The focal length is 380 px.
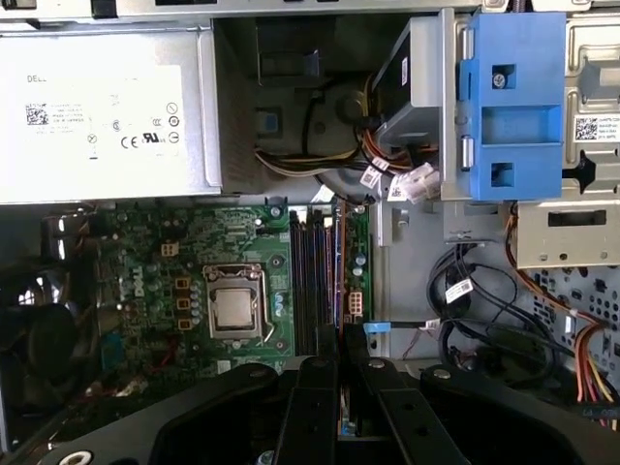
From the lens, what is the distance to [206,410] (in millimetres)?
93

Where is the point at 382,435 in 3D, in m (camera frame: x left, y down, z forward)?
(-0.017, 0.047, 0.089)

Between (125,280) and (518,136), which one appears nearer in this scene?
(518,136)

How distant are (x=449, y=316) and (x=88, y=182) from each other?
28.1 cm

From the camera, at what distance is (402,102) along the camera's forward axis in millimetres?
198

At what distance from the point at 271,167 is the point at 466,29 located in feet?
0.585

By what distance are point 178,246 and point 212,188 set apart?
0.540ft

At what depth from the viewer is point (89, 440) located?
0.079 meters

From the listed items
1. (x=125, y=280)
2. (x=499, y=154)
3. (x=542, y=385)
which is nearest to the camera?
(x=499, y=154)

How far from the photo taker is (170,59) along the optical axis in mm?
178

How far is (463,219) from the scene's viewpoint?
0.944 ft

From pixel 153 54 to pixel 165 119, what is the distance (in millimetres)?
30

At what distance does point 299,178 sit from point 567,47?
208 millimetres

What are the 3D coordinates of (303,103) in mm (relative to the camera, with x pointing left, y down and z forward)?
(6, -115, 329)

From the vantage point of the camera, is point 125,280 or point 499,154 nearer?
point 499,154

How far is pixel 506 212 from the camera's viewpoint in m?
0.287

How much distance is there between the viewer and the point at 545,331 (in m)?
0.299

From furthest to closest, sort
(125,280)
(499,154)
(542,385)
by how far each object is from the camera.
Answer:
(125,280), (542,385), (499,154)

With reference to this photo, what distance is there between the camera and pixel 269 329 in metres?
0.339

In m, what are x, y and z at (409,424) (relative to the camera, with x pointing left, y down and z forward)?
(-0.022, 0.041, 0.083)

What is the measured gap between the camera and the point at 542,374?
28.9 cm

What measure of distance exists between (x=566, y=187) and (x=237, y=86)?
0.195 meters

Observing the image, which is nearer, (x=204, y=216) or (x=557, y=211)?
(x=557, y=211)
